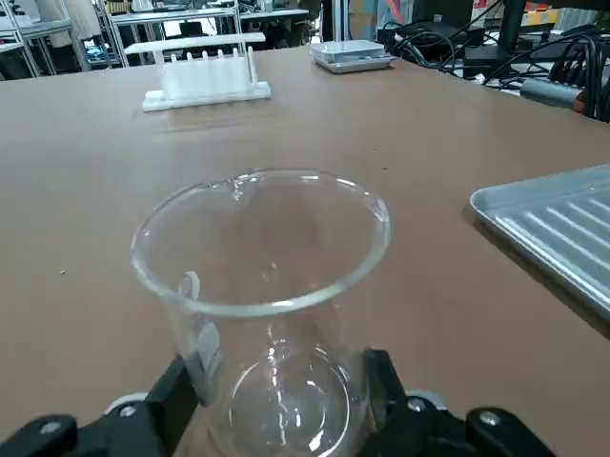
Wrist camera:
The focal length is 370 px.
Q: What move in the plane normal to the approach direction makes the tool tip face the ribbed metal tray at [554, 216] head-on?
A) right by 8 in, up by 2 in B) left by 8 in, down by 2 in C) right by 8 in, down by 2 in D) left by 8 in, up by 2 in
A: A
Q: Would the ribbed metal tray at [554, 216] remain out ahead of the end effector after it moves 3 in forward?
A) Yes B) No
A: A
